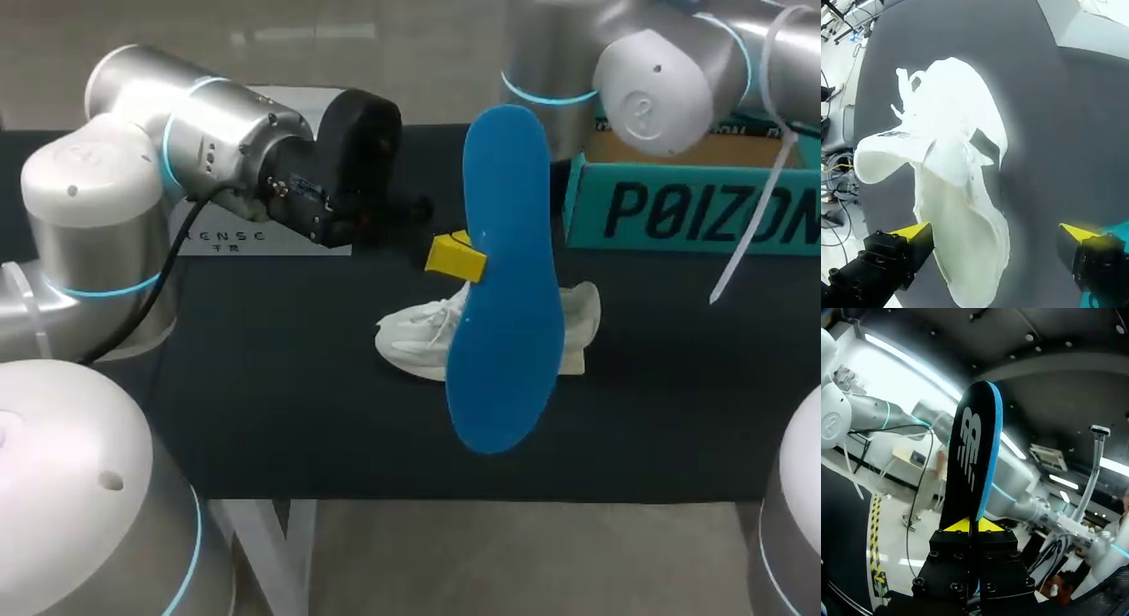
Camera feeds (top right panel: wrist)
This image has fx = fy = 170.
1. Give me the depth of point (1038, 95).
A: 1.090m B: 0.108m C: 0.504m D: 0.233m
D
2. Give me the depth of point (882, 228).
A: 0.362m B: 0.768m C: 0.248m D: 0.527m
C
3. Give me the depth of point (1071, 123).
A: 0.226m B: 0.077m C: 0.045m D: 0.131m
A
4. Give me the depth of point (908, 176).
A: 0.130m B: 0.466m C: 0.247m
C
